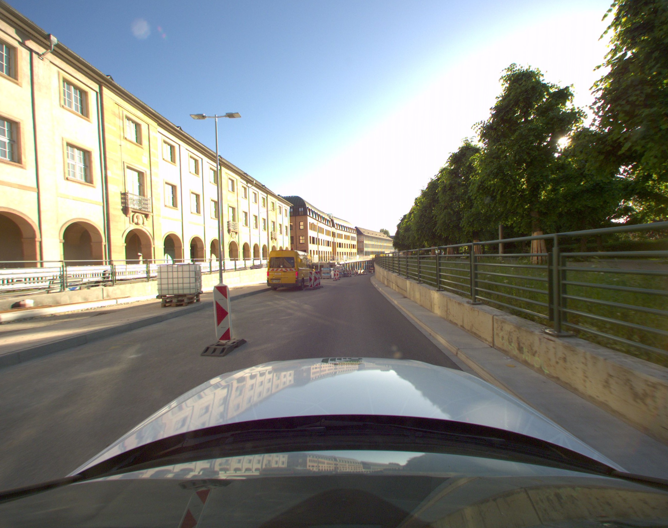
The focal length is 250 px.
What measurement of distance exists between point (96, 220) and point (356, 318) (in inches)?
733

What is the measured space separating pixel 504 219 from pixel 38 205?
25.1 m

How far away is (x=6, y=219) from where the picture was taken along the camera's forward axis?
1374cm

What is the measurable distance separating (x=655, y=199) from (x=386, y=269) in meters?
15.0

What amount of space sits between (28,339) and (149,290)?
10043mm

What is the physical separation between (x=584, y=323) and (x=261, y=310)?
791cm

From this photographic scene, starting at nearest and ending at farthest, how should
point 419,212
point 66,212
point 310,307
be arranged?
point 310,307 → point 66,212 → point 419,212

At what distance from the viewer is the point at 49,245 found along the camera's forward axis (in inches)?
525

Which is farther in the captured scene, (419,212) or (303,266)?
(419,212)

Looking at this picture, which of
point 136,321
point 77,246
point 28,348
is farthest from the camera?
point 77,246

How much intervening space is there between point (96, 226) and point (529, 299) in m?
22.0

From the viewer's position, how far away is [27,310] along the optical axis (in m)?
8.25

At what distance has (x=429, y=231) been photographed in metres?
26.4

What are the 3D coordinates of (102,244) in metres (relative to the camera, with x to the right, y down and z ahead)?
(-15.29, -1.17, 16.21)

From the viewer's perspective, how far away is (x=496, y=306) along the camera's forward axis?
4.99 metres

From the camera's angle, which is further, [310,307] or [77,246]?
[77,246]

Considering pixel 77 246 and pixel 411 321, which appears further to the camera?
pixel 77 246

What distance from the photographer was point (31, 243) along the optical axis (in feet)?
42.1

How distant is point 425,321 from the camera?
5.97 metres

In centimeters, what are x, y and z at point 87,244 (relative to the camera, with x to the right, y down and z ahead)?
(-1804, -130, 1797)

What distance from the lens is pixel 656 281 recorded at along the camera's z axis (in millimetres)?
6370

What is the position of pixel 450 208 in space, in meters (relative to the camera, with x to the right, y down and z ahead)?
(8.77, -4.20, 19.60)

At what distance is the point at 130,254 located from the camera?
2136cm
